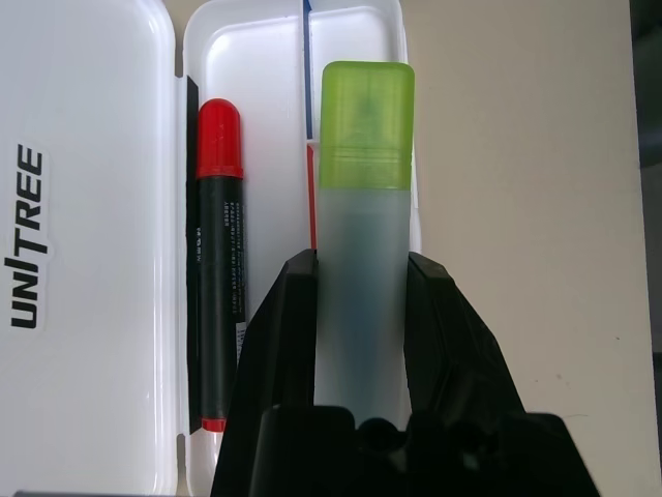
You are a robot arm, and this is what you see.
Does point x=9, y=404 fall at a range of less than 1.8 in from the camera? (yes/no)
No

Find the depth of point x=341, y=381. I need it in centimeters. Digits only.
11.0

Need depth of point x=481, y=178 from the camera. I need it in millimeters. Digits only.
152

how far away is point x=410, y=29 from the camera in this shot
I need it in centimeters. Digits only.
16.2

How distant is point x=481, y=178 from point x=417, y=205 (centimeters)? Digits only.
2.6

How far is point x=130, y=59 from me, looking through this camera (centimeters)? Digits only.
14.7

